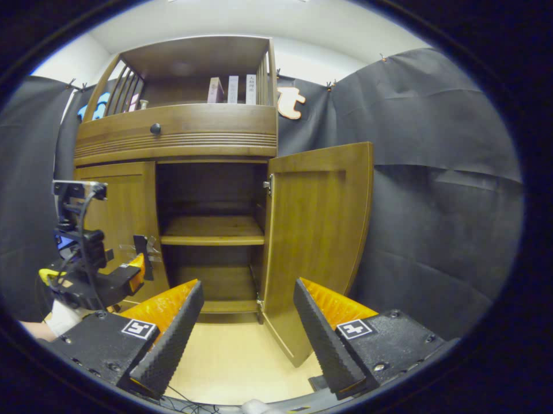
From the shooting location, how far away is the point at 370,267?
80.3 cm

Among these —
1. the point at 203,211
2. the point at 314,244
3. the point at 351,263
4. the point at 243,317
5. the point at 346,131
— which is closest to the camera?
the point at 351,263

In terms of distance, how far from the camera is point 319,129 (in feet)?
3.57

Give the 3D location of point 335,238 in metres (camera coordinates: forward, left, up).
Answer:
(0.212, -0.072, -0.042)

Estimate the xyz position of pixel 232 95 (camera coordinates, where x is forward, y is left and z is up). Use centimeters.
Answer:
(56.2, 14.5, 48.3)

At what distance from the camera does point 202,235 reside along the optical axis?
18.02 inches

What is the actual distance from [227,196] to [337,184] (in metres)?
0.61

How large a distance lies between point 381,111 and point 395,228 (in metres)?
0.63

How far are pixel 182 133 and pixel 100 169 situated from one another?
244 mm

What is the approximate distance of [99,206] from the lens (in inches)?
12.07

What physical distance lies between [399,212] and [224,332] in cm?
85.8

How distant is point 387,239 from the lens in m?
0.72

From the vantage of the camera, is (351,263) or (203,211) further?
(203,211)

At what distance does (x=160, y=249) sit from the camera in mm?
381

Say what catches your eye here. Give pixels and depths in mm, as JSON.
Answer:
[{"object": "handle", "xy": [141, 248], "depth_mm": 333}, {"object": "brown wooden shoe cabinet", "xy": [178, 138], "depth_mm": 347}]

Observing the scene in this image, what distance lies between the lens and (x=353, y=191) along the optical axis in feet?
0.61

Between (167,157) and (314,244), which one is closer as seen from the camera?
(314,244)

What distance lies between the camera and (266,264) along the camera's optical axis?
17.69 inches
